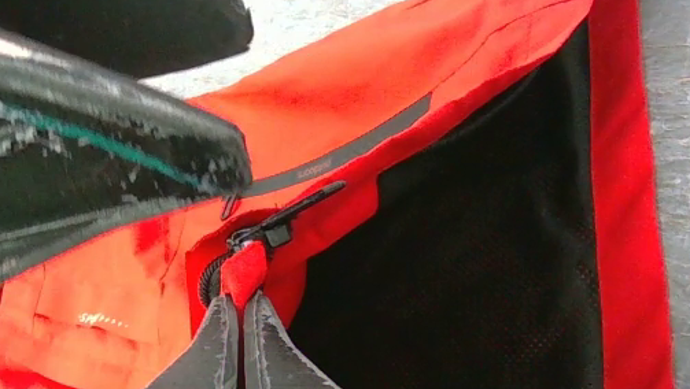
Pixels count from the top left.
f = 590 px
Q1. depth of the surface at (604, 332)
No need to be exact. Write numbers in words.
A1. Two hundred forty-two millimetres

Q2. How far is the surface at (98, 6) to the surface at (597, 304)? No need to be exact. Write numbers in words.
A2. Two hundred thirteen millimetres

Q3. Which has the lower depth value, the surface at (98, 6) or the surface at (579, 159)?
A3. The surface at (98, 6)

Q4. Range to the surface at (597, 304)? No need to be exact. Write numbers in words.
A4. Two hundred fifty millimetres

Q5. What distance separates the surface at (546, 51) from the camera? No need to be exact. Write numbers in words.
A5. Two hundred fifty-five millimetres

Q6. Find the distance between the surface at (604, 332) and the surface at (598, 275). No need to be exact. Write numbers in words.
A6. Twenty-four millimetres

